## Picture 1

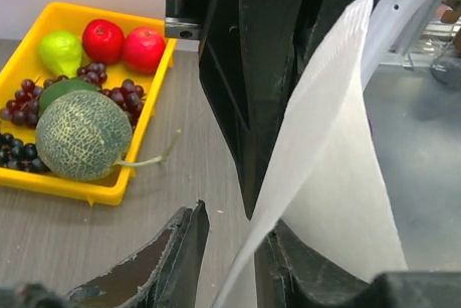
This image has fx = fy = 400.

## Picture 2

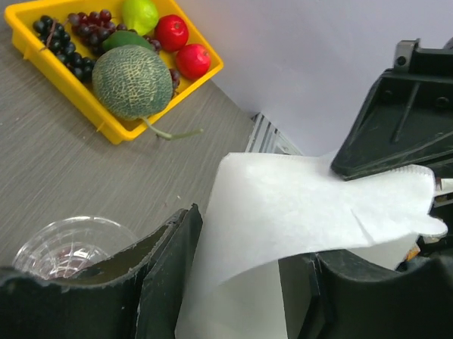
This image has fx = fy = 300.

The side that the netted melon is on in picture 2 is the left.
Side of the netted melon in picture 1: left.
